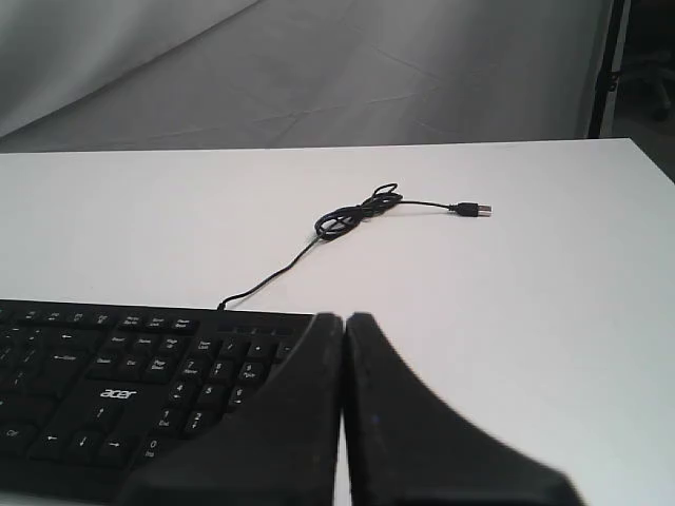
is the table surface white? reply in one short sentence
Yes, the tabletop is white.
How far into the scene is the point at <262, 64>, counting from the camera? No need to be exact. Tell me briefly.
About 43 inches.
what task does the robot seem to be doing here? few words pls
Handling a keyboard, possibly its cable
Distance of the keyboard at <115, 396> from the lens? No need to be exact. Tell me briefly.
Around 13 inches.
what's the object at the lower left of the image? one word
Keyboard
